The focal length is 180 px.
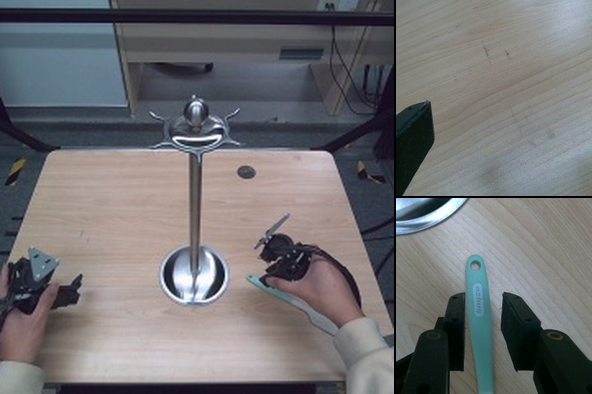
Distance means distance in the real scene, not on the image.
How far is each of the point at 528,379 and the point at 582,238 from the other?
0.395ft

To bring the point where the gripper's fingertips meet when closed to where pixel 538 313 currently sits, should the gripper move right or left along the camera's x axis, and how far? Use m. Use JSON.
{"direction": "right", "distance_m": 0.042}

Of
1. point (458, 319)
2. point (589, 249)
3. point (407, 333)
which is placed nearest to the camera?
point (458, 319)

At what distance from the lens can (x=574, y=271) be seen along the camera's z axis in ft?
0.495

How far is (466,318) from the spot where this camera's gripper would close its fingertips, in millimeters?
32

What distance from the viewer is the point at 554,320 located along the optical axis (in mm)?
148

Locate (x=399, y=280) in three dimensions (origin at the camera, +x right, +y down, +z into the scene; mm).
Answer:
(-75, -12, 132)

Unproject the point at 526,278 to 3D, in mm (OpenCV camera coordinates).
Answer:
(25, -14, 146)

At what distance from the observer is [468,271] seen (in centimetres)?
13.5

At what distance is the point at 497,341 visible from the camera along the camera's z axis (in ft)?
0.466

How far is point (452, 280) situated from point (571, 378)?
4.19 inches

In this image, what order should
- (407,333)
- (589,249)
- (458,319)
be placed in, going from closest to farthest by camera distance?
(458,319), (407,333), (589,249)

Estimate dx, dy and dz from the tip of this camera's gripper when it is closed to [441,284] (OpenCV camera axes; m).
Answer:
(-0.035, -0.017, 0.024)

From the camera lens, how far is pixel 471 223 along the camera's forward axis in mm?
140

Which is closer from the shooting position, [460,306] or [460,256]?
[460,306]

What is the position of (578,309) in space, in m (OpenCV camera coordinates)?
(0.066, 0.011, 0.151)

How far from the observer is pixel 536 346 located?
78 millimetres

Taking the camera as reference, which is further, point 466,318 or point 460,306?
point 466,318

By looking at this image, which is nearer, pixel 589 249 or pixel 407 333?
pixel 407 333

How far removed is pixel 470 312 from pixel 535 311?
0.052 meters

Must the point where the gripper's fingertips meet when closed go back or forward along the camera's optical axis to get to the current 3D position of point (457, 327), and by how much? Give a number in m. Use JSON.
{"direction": "back", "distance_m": 0.038}

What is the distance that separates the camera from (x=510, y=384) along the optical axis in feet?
0.469

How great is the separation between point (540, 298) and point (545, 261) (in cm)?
3.0

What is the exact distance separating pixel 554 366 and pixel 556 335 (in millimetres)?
18

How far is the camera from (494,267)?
142mm

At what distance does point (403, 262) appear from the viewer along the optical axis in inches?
5.21
